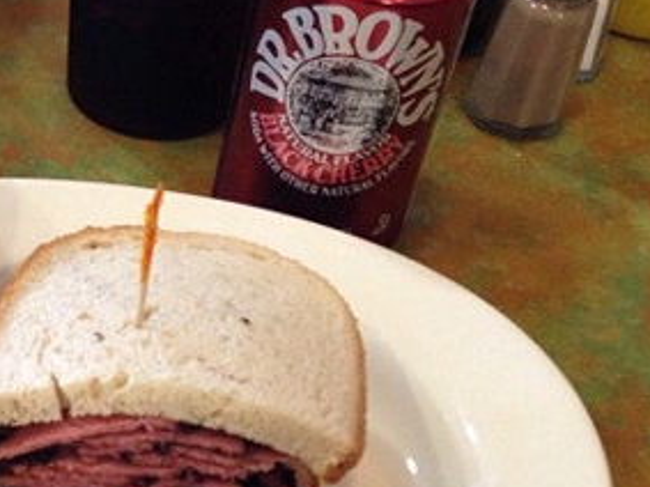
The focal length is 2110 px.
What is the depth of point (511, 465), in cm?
59.8
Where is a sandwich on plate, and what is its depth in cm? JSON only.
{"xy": [180, 403], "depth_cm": 55.6}
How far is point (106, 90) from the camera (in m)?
0.774
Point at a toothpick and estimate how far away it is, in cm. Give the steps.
Location: (148, 251)
Endpoints: (138, 325), (157, 184)
Size in the image = sqrt((157 - 138)^2 + (325 - 184)^2) = 142 px
True size ≈ 3.8 cm
Distance = focal length * true size / size in the image = 2110 * 3.8 / 142 = 56.5 cm
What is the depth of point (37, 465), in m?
0.571
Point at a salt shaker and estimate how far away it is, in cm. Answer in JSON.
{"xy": [540, 33], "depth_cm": 77.0}
